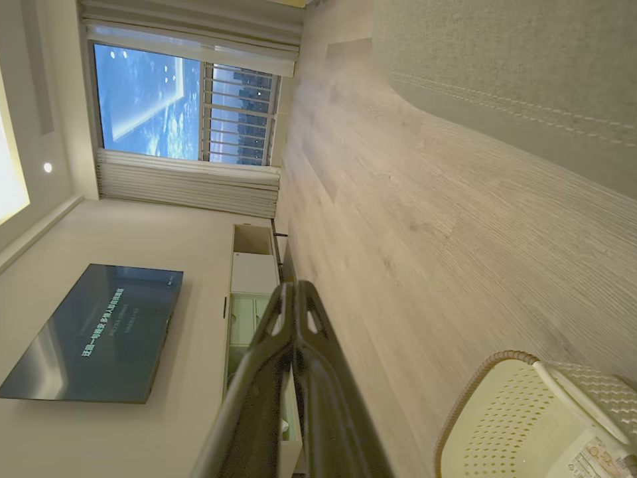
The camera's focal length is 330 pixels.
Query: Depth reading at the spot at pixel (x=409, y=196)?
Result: 3.2 ft
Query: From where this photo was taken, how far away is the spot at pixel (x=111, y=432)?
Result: 4.8 ft
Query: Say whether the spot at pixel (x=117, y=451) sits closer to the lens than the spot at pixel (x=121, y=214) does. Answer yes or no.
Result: Yes
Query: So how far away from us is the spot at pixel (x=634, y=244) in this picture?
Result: 1.4 ft
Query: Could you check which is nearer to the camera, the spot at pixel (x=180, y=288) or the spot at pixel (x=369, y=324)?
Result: The spot at pixel (x=369, y=324)
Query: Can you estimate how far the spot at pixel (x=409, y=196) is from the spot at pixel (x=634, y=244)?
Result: 1.9 ft
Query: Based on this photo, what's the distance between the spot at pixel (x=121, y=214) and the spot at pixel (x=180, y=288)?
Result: 5.0 ft
